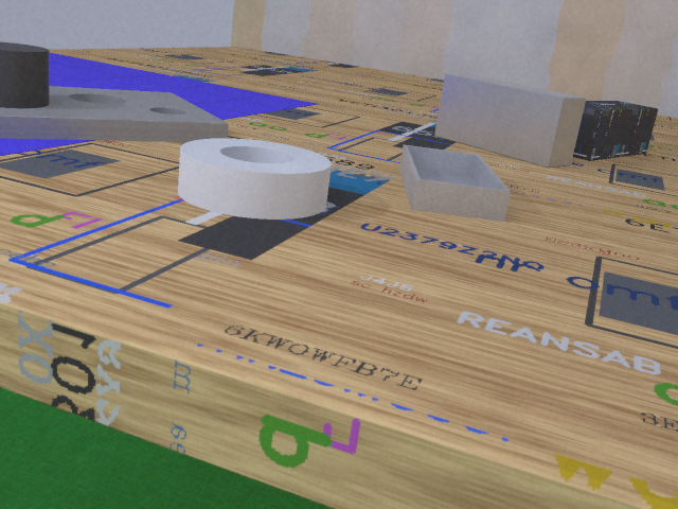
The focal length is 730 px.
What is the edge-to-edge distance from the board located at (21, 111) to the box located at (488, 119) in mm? 181 millimetres.
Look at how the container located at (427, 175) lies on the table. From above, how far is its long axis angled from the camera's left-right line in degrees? 89°.
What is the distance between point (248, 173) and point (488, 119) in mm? 271 millimetres.
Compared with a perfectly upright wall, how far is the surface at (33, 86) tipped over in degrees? 0°.
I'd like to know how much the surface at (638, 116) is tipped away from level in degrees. 90°.
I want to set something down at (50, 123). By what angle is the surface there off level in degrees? 89°.
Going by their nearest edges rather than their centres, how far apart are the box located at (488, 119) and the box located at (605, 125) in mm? 35 millimetres.
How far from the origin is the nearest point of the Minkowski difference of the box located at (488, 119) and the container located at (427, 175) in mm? 88 millimetres.
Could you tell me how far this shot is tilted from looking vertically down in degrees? 71°.
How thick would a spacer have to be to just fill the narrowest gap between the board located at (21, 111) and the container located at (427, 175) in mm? 101 millimetres.
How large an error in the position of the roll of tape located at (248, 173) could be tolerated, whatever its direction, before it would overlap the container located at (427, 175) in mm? 40 millimetres.
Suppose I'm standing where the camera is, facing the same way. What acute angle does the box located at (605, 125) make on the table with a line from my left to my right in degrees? 46°.
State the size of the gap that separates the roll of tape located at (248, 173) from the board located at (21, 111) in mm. 76 millimetres.
